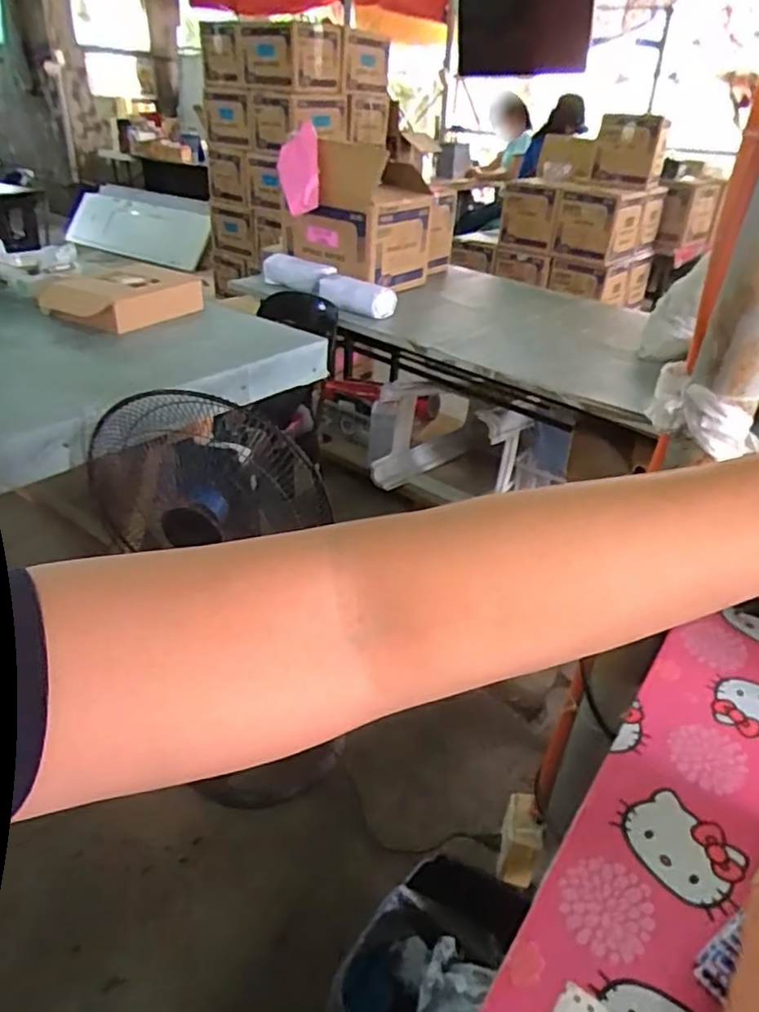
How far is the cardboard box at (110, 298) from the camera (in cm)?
148.5
